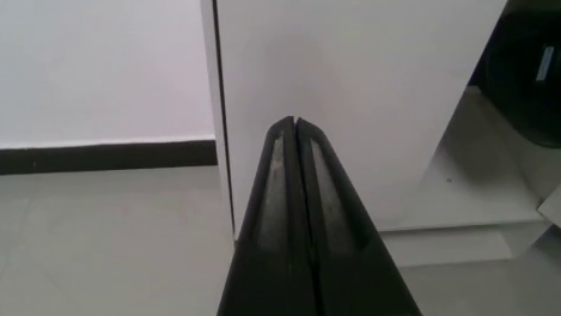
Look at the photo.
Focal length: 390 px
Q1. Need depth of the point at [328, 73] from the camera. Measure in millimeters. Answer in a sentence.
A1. In camera coordinates, the point at [328, 73] has a depth of 310mm.

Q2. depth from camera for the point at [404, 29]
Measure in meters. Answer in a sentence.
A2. The depth of the point at [404, 29] is 0.29m.

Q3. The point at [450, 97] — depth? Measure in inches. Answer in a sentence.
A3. Along the camera's viewing axis, the point at [450, 97] is 14in out.

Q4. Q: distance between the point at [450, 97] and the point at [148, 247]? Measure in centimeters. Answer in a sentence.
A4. The vector from the point at [450, 97] to the point at [148, 247] has a length of 47cm.

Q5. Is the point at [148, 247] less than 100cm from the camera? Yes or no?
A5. Yes.

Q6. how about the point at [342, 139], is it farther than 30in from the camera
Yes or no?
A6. No.

